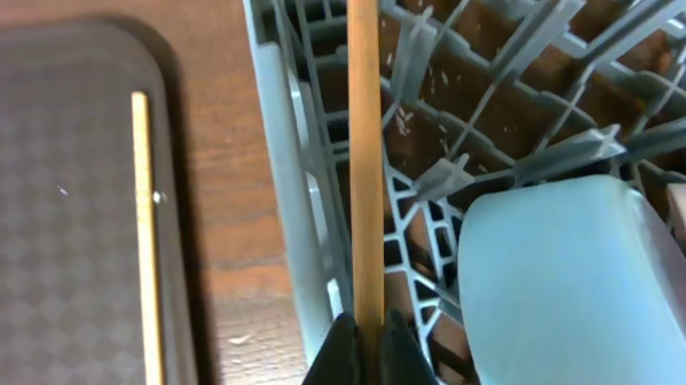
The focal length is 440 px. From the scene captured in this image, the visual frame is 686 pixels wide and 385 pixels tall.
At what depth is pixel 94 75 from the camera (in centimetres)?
24.5

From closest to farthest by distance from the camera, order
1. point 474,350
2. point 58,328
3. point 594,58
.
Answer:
1. point 474,350
2. point 594,58
3. point 58,328

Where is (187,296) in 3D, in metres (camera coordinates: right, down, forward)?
(-0.082, 0.055, 0.235)

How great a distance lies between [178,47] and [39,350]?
0.179m

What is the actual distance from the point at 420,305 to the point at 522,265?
0.093 metres

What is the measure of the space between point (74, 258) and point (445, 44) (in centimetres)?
23.0

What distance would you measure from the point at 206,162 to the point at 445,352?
0.162 m

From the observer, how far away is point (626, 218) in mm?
120

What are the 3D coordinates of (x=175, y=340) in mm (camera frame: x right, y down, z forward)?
(-87, 77, 230)

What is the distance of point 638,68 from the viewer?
21.9cm

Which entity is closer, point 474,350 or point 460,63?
point 474,350

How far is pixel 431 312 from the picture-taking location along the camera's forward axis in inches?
8.42

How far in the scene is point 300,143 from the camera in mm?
141

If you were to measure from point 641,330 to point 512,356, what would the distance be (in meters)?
0.034

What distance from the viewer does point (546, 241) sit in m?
0.127

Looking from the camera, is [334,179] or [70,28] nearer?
[334,179]

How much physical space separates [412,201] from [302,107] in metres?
0.089

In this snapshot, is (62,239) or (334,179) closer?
(334,179)

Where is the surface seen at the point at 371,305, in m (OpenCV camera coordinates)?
(0.006, 0.023, 0.090)

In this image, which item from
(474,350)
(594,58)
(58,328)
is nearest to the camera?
(474,350)

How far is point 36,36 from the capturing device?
249mm

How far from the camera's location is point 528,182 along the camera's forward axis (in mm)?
209

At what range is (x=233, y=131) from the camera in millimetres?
242
